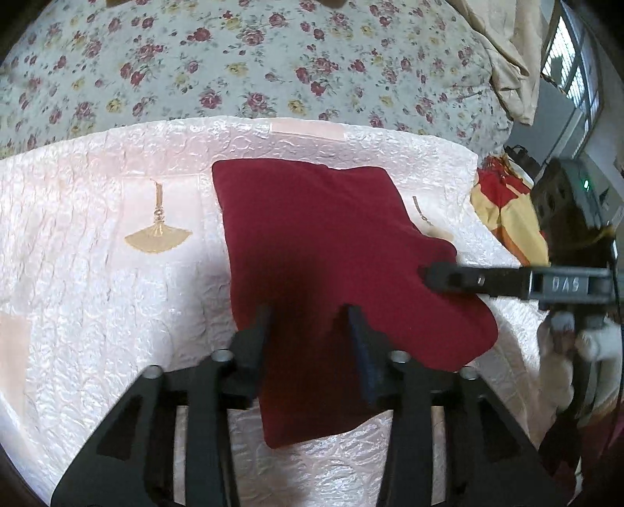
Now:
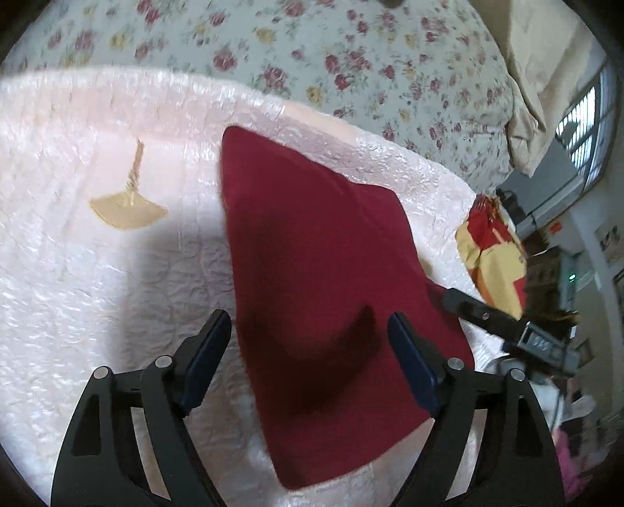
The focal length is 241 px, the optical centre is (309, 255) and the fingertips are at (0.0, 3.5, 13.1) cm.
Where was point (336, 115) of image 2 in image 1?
[322, 118]
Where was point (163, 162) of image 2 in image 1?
[181, 195]
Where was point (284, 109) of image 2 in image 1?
[272, 126]
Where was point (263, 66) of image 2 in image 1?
[244, 95]
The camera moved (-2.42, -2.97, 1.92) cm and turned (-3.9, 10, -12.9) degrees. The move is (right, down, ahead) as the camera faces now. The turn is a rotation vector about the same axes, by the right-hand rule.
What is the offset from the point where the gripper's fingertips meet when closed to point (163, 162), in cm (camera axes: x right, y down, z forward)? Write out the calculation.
In image 1: (181, 195)
Lens distortion: too large to triangulate
Estimated depth: about 19.4 cm
Right of the camera: about -14.5 cm
Down from the camera: about -9.3 cm
From the fingertips = (right, down, depth) - fingertips = (-14.5, -9.3, 19.4) - (0.0, 3.5, 13.1) = (-14.5, -12.8, 6.3) cm
Is that point where the fingertips would close? no
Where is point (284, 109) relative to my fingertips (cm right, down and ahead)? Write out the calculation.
In image 1: (272, 126)
Lens distortion: too large to triangulate
Estimated depth: about 21.8 cm
Right of the camera: about -2.6 cm
Down from the camera: about -15.4 cm
From the fingertips = (right, down, depth) - fingertips = (-2.6, -15.4, 21.8) - (0.0, 3.5, 13.1) = (-2.6, -18.9, 8.7) cm
Is that point where the fingertips would close? no
